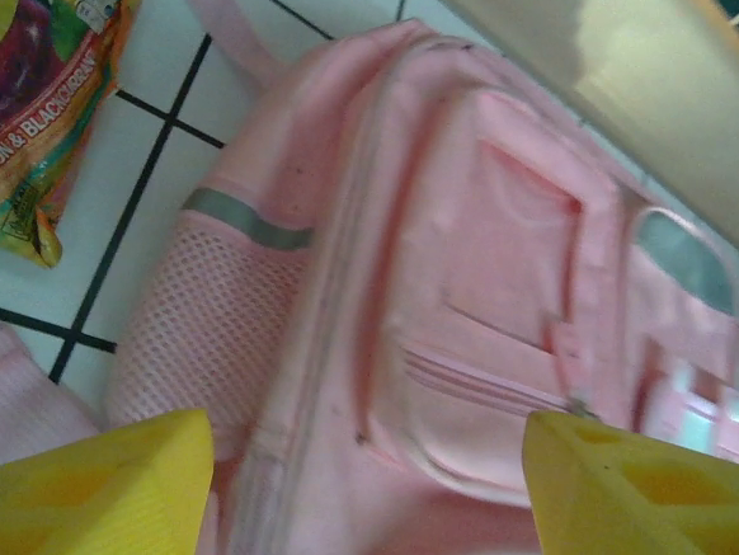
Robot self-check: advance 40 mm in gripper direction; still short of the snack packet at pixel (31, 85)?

yes

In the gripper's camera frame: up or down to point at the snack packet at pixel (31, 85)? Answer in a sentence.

Shift up.

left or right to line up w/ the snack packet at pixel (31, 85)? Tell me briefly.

Looks like left.

